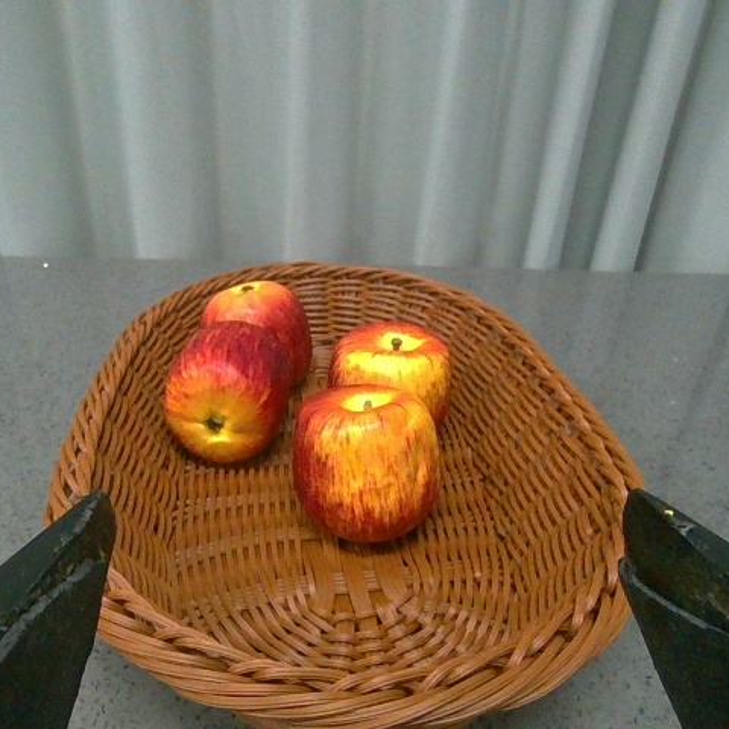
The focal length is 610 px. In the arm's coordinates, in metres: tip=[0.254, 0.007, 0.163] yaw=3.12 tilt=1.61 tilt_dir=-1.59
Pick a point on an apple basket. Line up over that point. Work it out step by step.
Apple basket: at (278, 623)
Going straight down, the gripper lands: below the picture
Gap right in the picture ≈ -0.015 m
Gap up in the picture ≈ 0.090 m
Picture right, in the arm's axes = (cos(yaw), sin(yaw)) = (cos(3.12), sin(3.12)) = (-1.000, 0.022)
Picture up, in the arm's axes = (-sin(yaw), cos(yaw)) = (-0.022, -1.000)
Move = gap right × picture right + gap up × picture up = -0.015 × (-1.000, 0.022) + 0.090 × (-0.022, -1.000) = (0.013, -0.090) m
Goal = tip + move = (0.254, 0.007) + (0.013, -0.090) = (0.267, -0.083) m
Length of the move = √(0.013² + (-0.090)²) = 0.091 m
Lined up already (within 0.02 m)? 0.091 ≥ 0.02, so no
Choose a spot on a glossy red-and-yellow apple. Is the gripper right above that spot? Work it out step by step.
Glossy red-and-yellow apple: at (268, 304)
Going straight down, the gripper lands: below the picture
Gap right in the picture ≈ -0.028 m
Gap up in the picture ≈ 0.261 m
Picture right, in the arm's axes = (cos(yaw), sin(yaw)) = (cos(3.12), sin(3.12)) = (-1.000, 0.022)
Picture up, in the arm's axes = (-sin(yaw), cos(yaw)) = (-0.022, -1.000)
Move = gap right × picture right + gap up × picture up = -0.028 × (-1.000, 0.022) + 0.261 × (-0.022, -1.000) = (0.022, -0.262) m
Goal = tip + move = (0.254, 0.007) + (0.022, -0.262) = (0.276, -0.255) m
Length of the move = √(0.022² + (-0.262)²) = 0.263 m
Lined up (within 0.02 m)? 0.263 ≥ 0.02, so no
